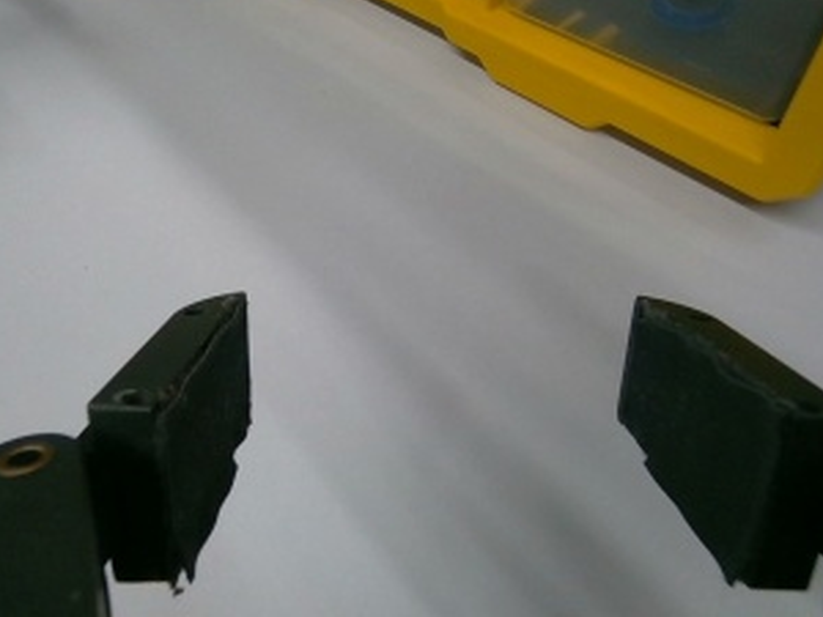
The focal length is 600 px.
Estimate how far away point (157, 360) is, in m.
0.078
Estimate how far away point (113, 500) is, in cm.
6.9
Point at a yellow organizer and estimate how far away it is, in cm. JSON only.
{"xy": [711, 56], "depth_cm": 18.5}
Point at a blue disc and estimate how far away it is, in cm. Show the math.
Position in the image: (692, 4)
Opposite edges: (651, 2), (731, 2)
Span in the image = 731 - 651 = 80 px
Physical span ≈ 2.3 cm
Distance = focal length × physical span / span in the image = 600 × 2.3 / 80 = 17.2 cm
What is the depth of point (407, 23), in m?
0.287
